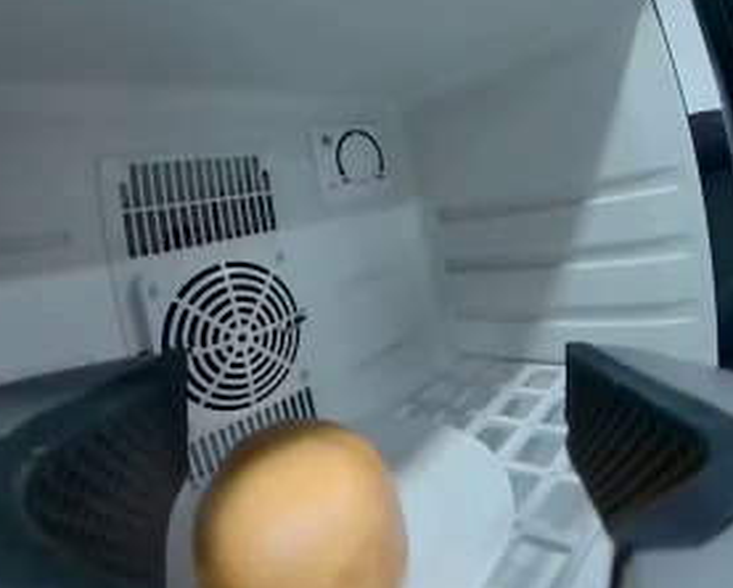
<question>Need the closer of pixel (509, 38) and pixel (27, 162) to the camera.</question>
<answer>Pixel (27, 162) is closer.</answer>
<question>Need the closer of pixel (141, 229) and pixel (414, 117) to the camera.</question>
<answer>Pixel (141, 229) is closer.</answer>
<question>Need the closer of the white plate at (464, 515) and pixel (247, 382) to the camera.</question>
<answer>The white plate at (464, 515) is closer.</answer>
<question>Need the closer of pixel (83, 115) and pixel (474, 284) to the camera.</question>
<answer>Pixel (83, 115) is closer.</answer>
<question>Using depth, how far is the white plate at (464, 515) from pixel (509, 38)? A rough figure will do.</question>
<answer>roughly 24 cm</answer>
